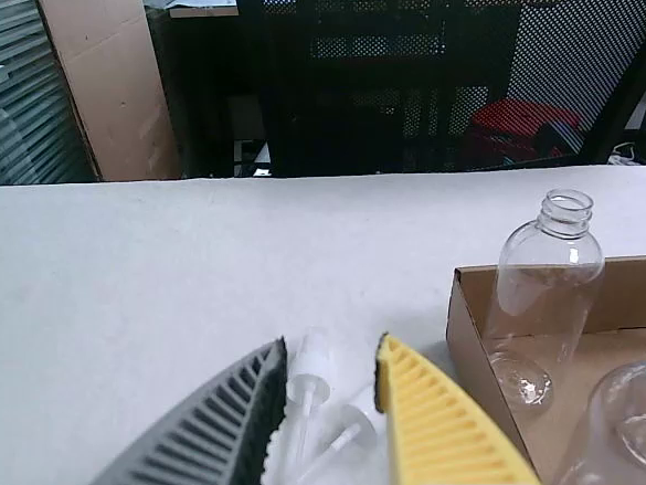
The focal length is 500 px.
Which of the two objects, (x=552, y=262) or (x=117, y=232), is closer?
(x=552, y=262)

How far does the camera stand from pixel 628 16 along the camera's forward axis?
20.69 inches

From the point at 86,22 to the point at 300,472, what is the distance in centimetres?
109.5

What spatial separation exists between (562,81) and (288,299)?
1.448 feet

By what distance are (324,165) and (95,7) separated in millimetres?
740

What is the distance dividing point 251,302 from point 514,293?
0.616 feet

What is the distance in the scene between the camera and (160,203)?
1.545 feet

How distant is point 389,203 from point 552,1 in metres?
0.293

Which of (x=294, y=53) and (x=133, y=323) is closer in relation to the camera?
(x=133, y=323)

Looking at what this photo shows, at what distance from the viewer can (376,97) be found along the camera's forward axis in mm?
614

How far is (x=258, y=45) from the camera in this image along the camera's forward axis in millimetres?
594

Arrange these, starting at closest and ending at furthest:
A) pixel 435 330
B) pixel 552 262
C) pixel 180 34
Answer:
pixel 552 262
pixel 435 330
pixel 180 34

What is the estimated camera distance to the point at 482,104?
2.008 feet

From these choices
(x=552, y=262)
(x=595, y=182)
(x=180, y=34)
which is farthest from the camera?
(x=180, y=34)

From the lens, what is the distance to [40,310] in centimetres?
35.6

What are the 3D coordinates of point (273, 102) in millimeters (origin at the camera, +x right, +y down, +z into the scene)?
(-65, -183, 655)

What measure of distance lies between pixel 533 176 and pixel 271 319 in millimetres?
296

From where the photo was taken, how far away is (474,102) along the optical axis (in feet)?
2.008

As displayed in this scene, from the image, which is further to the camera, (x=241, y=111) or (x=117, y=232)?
(x=241, y=111)

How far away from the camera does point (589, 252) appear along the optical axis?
0.200m

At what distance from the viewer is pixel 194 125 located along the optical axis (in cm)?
173.0

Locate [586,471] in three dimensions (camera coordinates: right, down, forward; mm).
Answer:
(96, 83, 182)

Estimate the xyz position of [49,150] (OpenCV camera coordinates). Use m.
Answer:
(-0.586, -0.196, 1.074)
